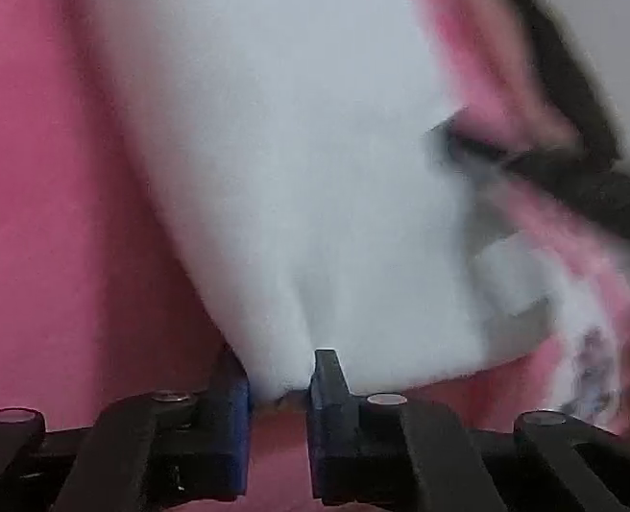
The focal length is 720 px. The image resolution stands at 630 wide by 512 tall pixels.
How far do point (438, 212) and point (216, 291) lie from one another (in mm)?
132

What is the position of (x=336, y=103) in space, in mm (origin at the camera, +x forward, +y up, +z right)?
(242, 52, 8)

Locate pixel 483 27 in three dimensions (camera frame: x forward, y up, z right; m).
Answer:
(0.666, 0.220, 0.166)

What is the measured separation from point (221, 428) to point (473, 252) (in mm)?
201

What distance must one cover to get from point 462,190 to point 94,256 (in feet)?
0.577

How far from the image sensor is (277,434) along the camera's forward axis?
0.184 meters

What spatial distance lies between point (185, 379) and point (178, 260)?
0.032 metres

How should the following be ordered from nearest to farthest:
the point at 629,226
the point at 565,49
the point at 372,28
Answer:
1. the point at 629,226
2. the point at 372,28
3. the point at 565,49

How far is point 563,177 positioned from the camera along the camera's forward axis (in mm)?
268

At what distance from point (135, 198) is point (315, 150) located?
0.061 metres

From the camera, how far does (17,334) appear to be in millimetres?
145

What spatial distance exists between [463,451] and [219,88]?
127 millimetres

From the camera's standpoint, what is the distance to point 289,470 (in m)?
0.182

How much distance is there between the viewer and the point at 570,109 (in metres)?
0.653

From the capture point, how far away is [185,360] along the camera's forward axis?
182 millimetres

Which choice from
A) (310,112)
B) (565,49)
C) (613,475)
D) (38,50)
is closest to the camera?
(613,475)

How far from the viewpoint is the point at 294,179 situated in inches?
7.93

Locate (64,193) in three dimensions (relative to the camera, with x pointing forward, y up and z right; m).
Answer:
(0.165, 0.014, -0.060)

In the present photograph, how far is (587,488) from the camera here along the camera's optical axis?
0.073 m

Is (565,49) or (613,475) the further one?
(565,49)

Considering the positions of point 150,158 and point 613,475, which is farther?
point 150,158

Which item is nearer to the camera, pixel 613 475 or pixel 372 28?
pixel 613 475

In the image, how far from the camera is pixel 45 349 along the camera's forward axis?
150 mm
